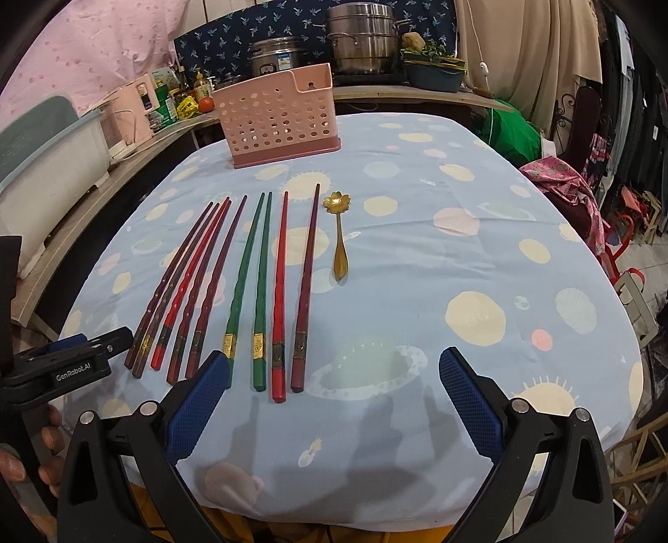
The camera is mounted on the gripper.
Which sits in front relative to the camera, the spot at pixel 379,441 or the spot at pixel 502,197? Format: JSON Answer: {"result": "spot at pixel 379,441"}
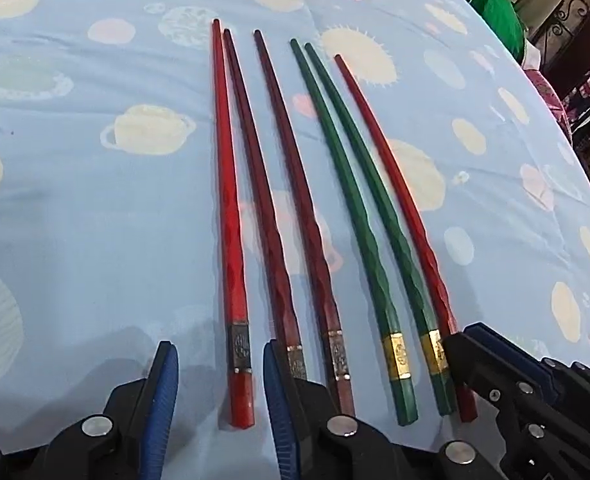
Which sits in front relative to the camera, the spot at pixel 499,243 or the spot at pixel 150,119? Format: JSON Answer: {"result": "spot at pixel 150,119"}
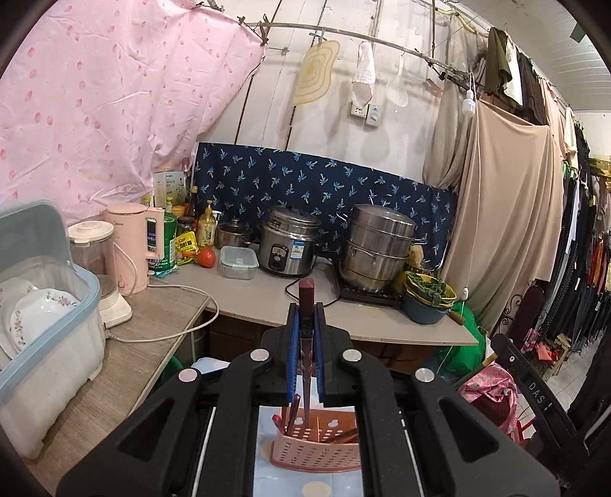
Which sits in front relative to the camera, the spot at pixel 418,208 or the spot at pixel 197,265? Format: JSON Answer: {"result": "spot at pixel 197,265"}
